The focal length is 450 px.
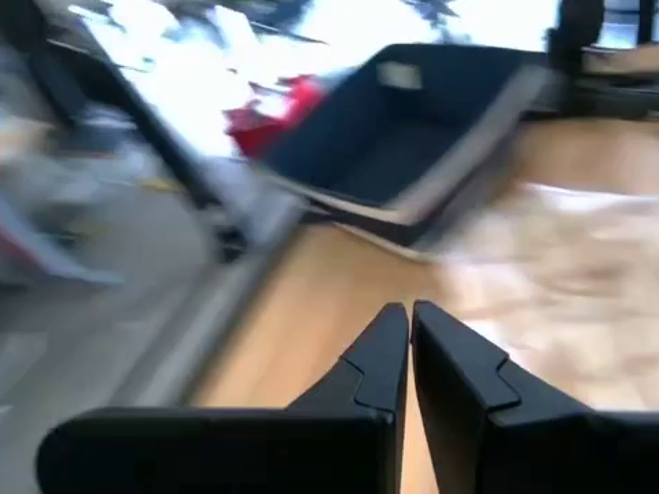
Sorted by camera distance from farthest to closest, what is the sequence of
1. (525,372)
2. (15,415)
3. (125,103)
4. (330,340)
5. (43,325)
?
(43,325) > (15,415) > (125,103) > (330,340) > (525,372)

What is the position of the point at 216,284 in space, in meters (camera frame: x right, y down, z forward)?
(-0.519, 0.175, 2.089)

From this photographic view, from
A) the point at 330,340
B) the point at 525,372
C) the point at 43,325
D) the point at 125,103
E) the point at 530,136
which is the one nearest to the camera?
the point at 525,372

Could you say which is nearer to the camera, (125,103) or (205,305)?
(125,103)

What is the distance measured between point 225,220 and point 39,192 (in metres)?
2.407

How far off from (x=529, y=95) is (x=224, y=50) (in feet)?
9.855

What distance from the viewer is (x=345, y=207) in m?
0.503

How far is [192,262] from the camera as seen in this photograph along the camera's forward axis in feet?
7.509

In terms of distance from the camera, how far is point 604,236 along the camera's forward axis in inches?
18.35

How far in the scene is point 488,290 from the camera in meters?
0.478

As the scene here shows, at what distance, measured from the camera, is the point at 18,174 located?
382.7 centimetres

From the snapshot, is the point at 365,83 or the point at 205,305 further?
the point at 205,305

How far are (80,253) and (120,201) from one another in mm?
516

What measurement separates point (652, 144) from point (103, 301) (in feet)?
8.036

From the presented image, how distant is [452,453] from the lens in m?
0.073

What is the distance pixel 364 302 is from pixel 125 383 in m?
1.637

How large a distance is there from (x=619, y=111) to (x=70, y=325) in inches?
98.28

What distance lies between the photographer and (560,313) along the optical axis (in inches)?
16.65

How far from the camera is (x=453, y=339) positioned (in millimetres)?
82

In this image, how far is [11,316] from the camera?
2635mm

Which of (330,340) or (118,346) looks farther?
(118,346)

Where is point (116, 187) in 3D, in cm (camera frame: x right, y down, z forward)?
(-160.5, -44.9, 345.5)

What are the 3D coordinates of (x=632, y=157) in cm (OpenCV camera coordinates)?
(38.1, -11.3, 53.2)
